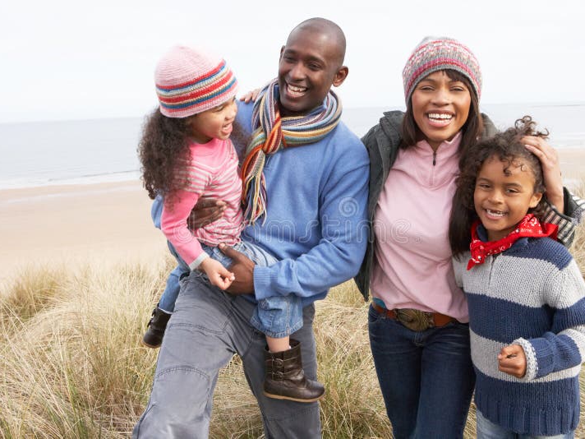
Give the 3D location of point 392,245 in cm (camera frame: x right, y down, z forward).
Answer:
(45, 12, 262)

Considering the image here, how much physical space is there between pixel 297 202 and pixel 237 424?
156cm

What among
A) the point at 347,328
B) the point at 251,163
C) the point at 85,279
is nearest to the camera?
the point at 251,163

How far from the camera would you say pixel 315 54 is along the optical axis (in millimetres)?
2622

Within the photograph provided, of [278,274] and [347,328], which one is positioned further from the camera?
[347,328]

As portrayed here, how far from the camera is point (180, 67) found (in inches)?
93.4

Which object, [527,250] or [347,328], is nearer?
[527,250]

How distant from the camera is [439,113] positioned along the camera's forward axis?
8.14 feet

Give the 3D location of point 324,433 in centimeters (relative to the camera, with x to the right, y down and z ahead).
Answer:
(18, 122, 331)

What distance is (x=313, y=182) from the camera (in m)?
2.59

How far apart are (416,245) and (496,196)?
435 mm

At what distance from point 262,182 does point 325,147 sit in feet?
1.08

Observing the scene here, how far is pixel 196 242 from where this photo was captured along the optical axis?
245cm

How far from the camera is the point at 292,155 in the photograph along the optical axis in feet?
8.59

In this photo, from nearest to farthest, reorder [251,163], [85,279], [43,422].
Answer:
1. [251,163]
2. [43,422]
3. [85,279]

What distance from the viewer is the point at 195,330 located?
2314 millimetres

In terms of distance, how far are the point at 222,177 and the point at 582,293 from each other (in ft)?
4.90

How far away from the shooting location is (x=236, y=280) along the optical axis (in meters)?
2.43

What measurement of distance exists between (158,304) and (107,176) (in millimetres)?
19444

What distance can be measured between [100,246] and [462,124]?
898cm

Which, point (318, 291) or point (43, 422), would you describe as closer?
point (318, 291)

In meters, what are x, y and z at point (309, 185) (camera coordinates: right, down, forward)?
(0.08, -0.15, 2.59)

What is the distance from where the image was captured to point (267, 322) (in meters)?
2.45
